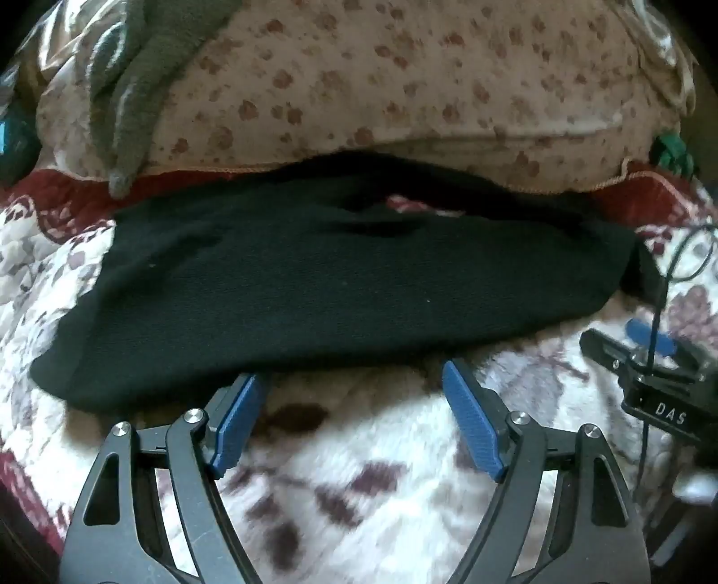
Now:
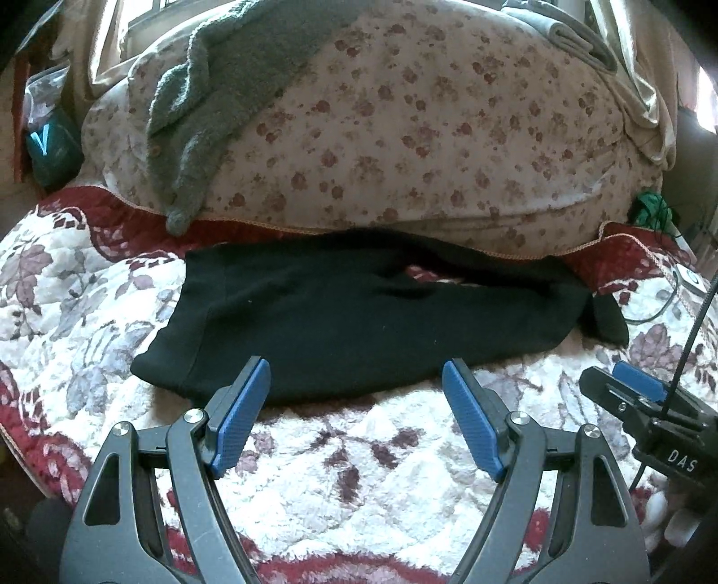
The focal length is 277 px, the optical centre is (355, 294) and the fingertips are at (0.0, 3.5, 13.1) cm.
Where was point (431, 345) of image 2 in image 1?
[421, 306]
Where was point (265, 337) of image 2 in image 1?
[174, 306]
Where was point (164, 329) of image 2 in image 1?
[65, 316]
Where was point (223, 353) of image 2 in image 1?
[116, 336]
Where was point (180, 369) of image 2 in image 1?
[68, 366]
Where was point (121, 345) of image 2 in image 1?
[41, 342]
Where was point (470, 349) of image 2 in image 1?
[479, 312]
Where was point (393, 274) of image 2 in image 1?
[364, 205]
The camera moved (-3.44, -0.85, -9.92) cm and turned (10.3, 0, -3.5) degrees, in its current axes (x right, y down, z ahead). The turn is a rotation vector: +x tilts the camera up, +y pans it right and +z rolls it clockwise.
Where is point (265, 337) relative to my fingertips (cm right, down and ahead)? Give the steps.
Match in image 1: (174, 306)
Lens distortion: too large to triangulate
Depth by eye: about 23.0 cm
Right of the camera: about -7.8 cm
Down from the camera: about 3.7 cm
From the fingertips = (right, down, depth) - fingertips = (-7.8, 3.7, 23.0) - (0.0, 3.5, 13.1) = (-7.8, 0.2, 9.9) cm
Is that point where the fingertips would close? no
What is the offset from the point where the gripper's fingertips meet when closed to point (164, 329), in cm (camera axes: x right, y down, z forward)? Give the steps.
Match in image 1: (65, 316)
Lens distortion: too large to triangulate
Depth by eye: about 21.2 cm
Right of the camera: about -17.9 cm
Down from the camera: about 3.3 cm
From the fingertips = (right, down, depth) - fingertips = (-17.9, 3.3, 21.2) - (0.0, 3.5, 13.1) = (-17.9, -0.2, 8.1) cm
Is that point where the fingertips would close? no
